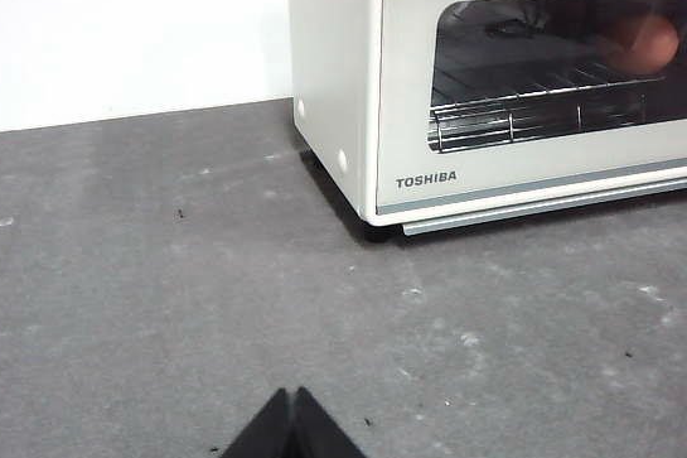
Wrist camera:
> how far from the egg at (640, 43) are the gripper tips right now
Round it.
36 cm
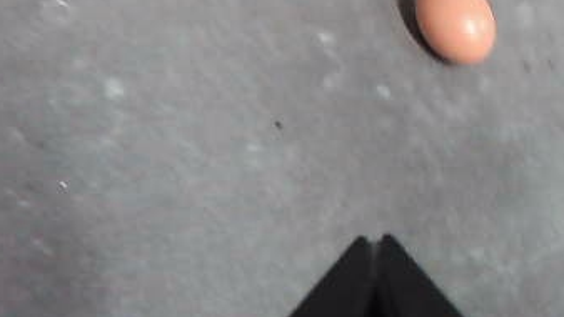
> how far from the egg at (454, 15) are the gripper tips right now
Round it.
33 cm
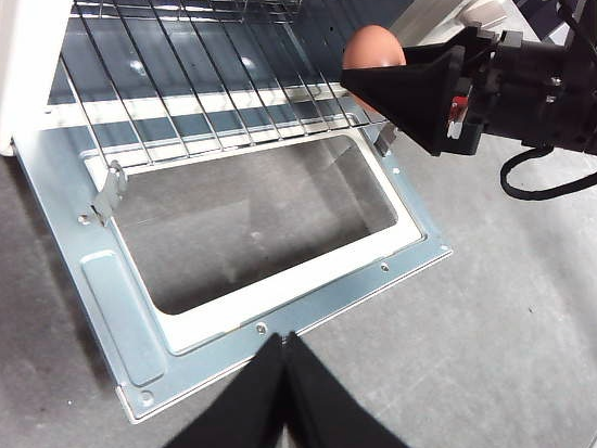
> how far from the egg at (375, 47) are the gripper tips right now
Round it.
27 cm
